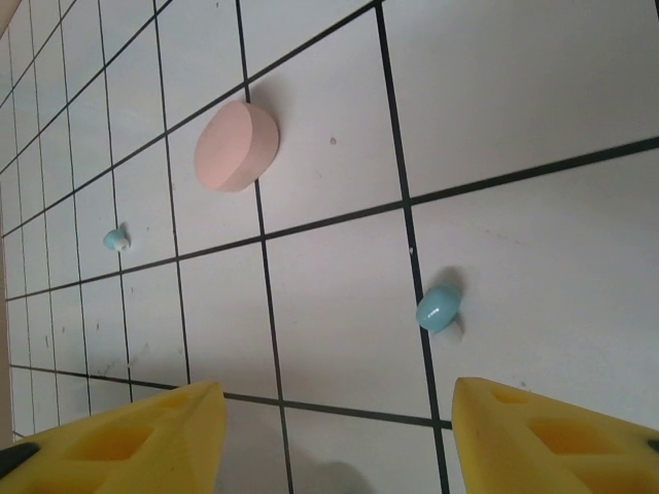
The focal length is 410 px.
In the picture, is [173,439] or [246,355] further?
[246,355]

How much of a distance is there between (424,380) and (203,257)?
0.179m

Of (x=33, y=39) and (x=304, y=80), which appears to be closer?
(x=304, y=80)

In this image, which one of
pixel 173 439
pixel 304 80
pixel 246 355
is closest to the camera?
pixel 173 439

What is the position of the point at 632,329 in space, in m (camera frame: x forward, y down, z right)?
(0.135, 0.026, 0.102)

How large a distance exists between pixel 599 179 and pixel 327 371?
153 millimetres

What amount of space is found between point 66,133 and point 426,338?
0.472 metres

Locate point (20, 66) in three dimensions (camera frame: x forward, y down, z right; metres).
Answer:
(0.561, -0.258, -0.430)

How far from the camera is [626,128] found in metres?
0.135

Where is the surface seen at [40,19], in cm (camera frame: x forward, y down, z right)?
(50.2, -28.9, -35.9)

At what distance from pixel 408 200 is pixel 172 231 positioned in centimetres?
20.5

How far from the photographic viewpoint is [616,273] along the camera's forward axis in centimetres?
13.8

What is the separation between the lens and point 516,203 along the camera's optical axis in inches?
6.21

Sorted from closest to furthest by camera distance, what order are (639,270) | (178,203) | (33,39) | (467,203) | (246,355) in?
(639,270) → (467,203) → (246,355) → (178,203) → (33,39)

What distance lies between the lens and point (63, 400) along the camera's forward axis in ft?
1.573

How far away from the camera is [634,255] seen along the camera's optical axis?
134 millimetres

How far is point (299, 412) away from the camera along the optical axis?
23.3 cm

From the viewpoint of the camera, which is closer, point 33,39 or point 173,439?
point 173,439

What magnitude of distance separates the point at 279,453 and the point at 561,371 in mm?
169

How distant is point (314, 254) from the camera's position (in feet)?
0.735

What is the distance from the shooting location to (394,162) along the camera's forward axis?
0.191 metres

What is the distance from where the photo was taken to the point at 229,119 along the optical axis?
232 millimetres

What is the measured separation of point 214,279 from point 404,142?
0.538ft
